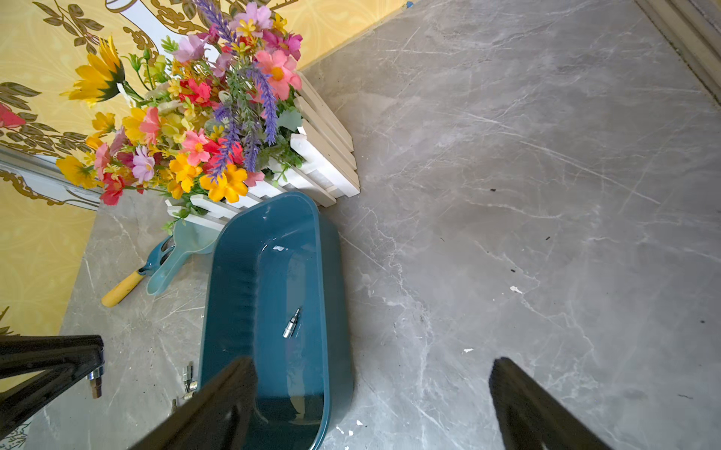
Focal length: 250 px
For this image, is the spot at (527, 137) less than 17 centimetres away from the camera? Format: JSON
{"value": false}
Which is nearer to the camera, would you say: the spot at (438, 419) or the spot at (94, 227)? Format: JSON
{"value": "spot at (438, 419)"}
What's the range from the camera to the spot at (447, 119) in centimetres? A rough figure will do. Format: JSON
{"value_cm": 32}
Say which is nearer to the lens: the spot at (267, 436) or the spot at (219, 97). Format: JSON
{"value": "spot at (219, 97)"}
